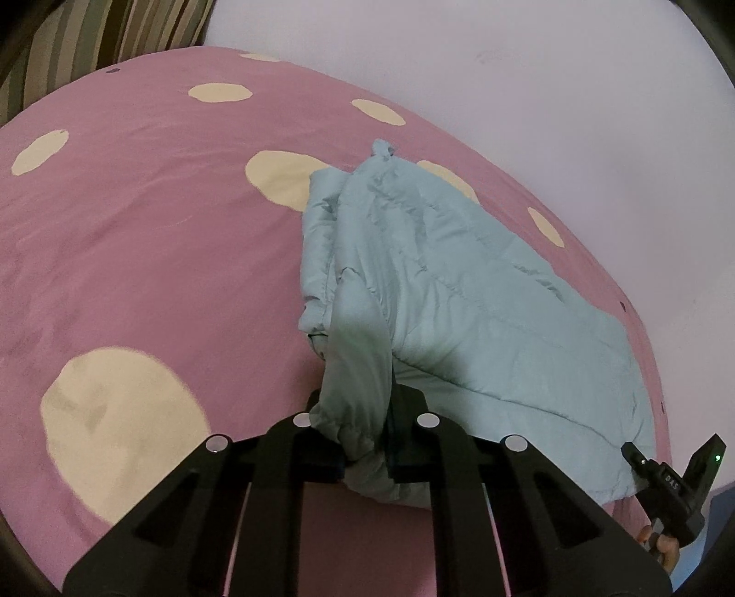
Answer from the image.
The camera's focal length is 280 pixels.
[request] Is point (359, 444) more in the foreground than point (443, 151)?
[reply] yes
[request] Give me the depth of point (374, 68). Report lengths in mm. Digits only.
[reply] 480
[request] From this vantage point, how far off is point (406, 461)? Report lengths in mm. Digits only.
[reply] 61
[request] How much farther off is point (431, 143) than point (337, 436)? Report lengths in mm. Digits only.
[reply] 373
